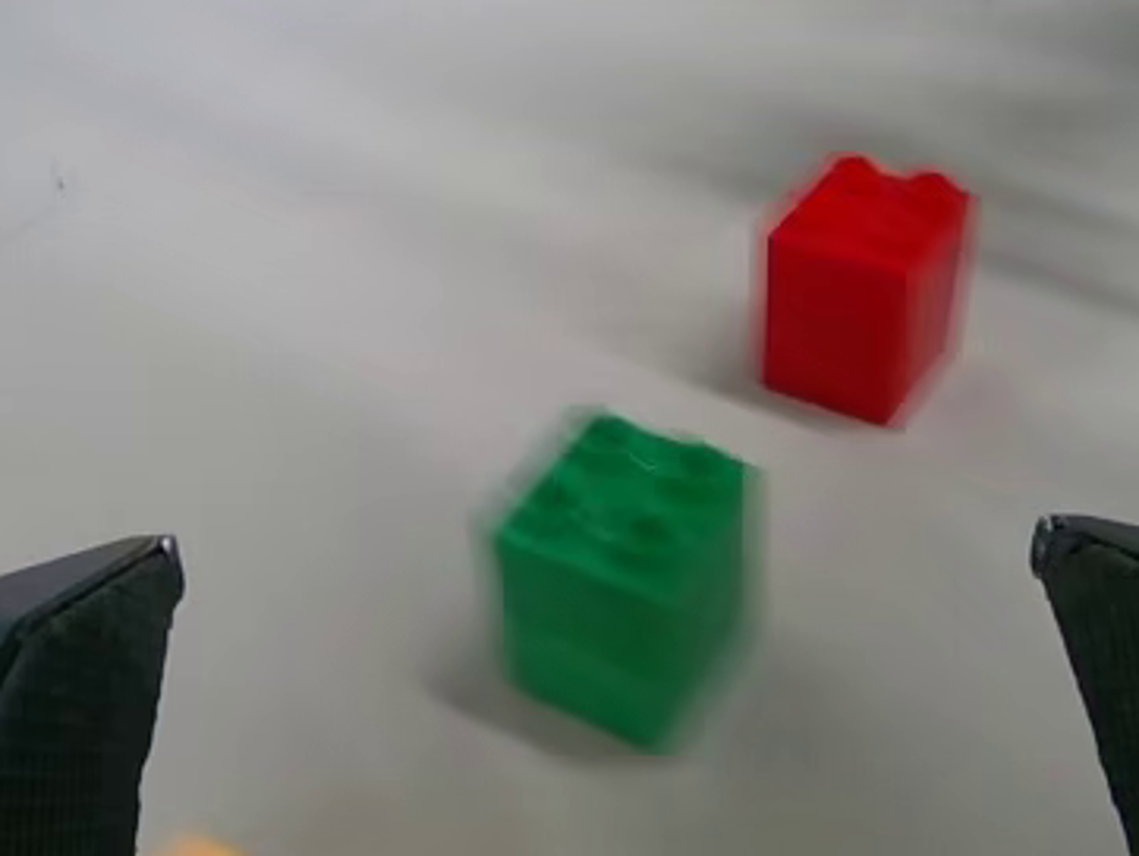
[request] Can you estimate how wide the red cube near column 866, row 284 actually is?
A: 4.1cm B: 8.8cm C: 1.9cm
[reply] A: 4.1cm
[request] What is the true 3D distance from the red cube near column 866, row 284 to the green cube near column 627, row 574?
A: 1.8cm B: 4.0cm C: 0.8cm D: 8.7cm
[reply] D: 8.7cm
